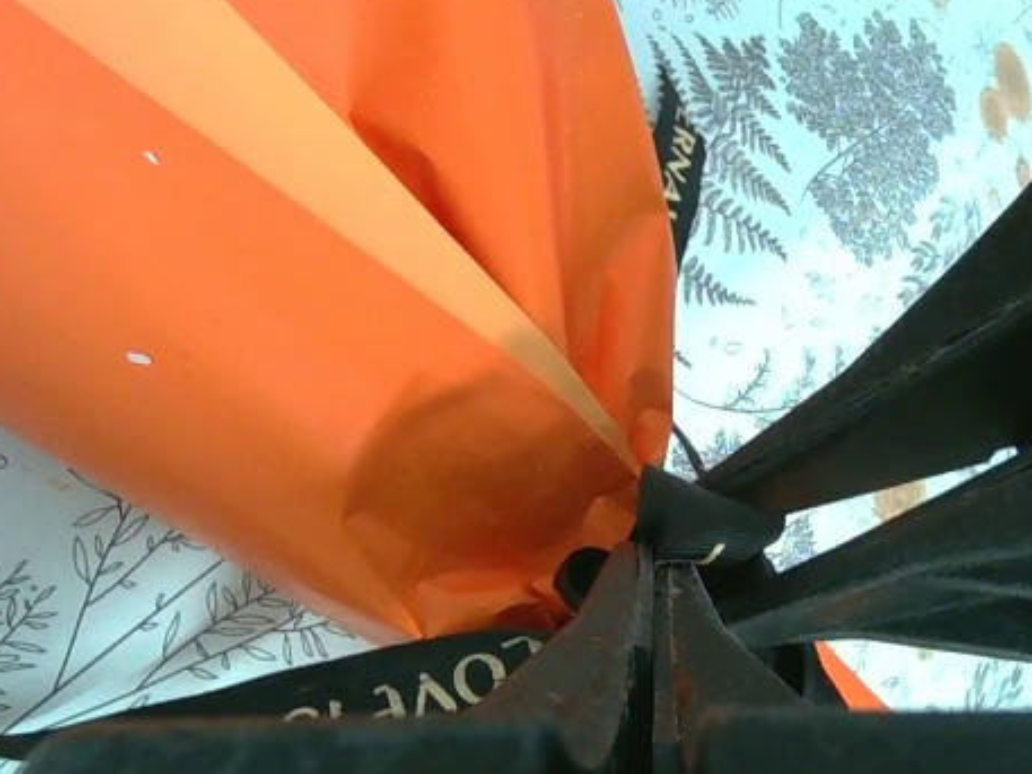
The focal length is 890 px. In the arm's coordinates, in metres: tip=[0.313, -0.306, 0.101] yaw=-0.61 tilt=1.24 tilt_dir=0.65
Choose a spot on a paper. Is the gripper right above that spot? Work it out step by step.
Paper: at (274, 251)
Where the gripper would land: (526, 584)
Offset right in the picture ~ -0.058 m
Offset up in the picture ~ 0.050 m
Picture right, in the arm's axes = (cos(yaw), sin(yaw)) = (cos(-0.61), sin(-0.61)) = (0.820, -0.573)
Picture up, in the arm's axes = (-sin(yaw), cos(yaw)) = (0.573, 0.820)
Move = offset right * picture right + offset up * picture up = -0.058 * (0.820, -0.573) + 0.050 * (0.573, 0.820) = (-0.019, 0.074) m
Target = tip + move = (0.313, -0.306) + (-0.019, 0.074) = (0.294, -0.232) m
Distance to move = sqrt((-0.019)**2 + 0.074**2) = 0.076 m
Lined up (within 0.02 m)? 0.076 >= 0.02, so no
